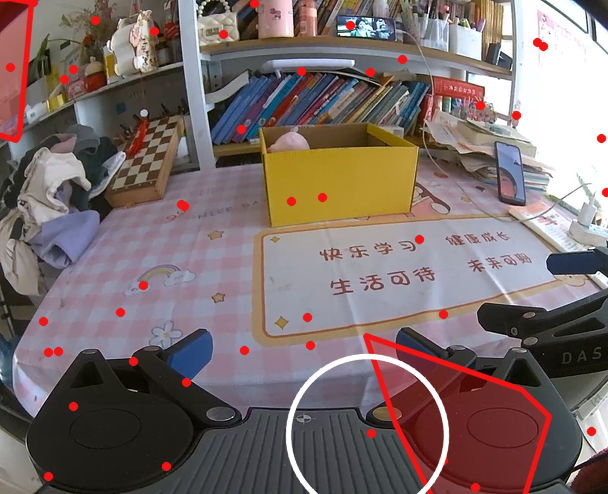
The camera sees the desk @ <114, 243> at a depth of 41.8 cm.
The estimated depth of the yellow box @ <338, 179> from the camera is 39.6 cm.
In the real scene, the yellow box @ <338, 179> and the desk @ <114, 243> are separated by 39.4 cm, point to point.
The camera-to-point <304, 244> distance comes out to 39.1 cm.
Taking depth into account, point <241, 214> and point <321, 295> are 23.3 cm apart.
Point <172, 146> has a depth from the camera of 59.5 cm.
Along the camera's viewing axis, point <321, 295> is 31.2 cm out.
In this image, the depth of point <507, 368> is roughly 6.8 cm.
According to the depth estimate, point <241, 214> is 47.0 cm from the camera.
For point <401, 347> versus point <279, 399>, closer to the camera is point <401, 347>.
